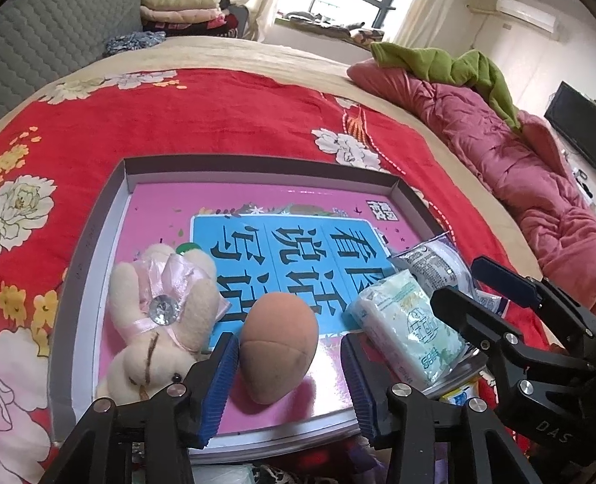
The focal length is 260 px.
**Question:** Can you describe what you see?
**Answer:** Black gripper fingers reach toward a brownish-orange rounded object in a shallow box that also holds a plush toy and small packets, on a bed with a red floral cover.

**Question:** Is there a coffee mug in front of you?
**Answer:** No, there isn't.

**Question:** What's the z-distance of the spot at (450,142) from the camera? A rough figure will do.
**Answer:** ~70 cm

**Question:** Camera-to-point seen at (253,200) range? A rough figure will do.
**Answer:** ~24 cm

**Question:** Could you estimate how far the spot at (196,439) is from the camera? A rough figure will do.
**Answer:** ~5 cm

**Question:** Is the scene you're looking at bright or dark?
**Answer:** It is bright, with daylight coming in from a window at the back.

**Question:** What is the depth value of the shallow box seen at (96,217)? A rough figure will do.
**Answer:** ~15 cm

